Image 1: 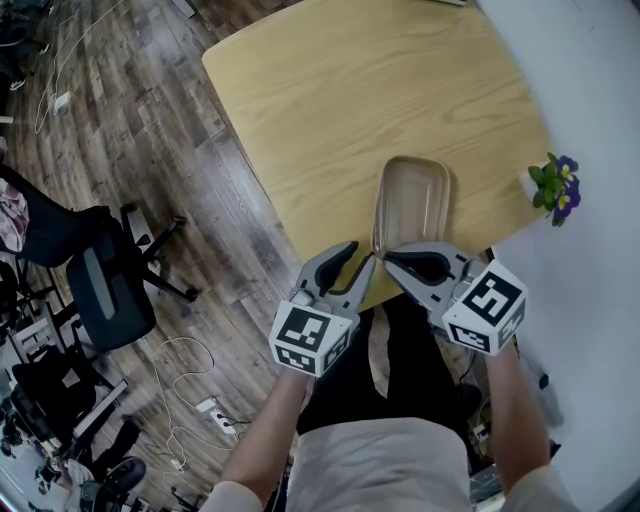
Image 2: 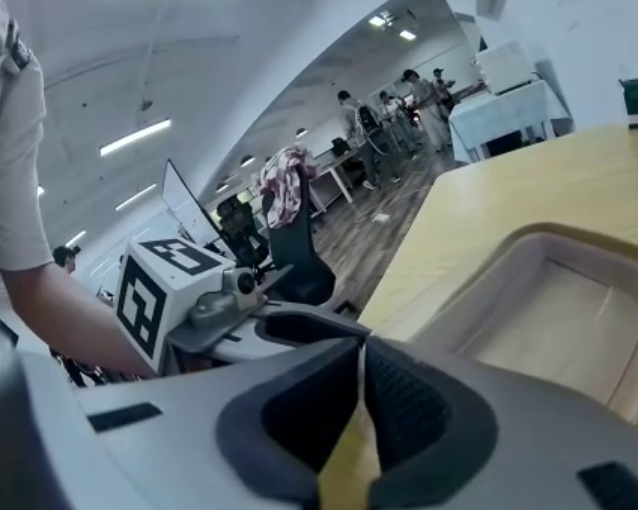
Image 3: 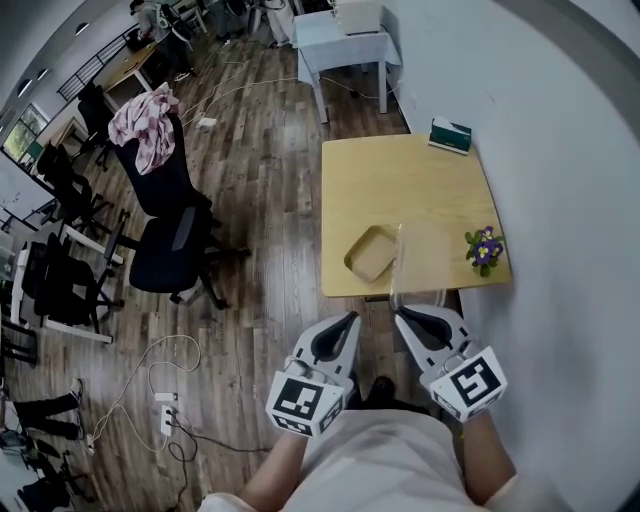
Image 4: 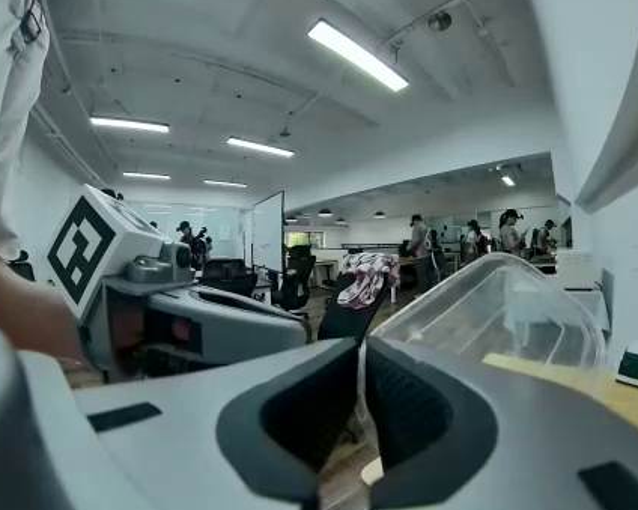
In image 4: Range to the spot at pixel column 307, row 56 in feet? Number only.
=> 7
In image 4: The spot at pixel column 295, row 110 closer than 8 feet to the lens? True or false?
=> false
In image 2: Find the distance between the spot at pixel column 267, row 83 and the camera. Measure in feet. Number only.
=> 10
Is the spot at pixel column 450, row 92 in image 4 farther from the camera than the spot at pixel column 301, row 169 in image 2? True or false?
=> true
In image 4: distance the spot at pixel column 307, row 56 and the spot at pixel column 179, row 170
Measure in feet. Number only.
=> 16
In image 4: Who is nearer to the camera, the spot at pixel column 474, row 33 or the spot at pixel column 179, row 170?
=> spot at pixel column 474, row 33
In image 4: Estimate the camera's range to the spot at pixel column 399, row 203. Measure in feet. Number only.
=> 16
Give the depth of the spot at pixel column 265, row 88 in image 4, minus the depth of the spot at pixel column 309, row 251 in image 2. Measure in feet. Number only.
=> 6
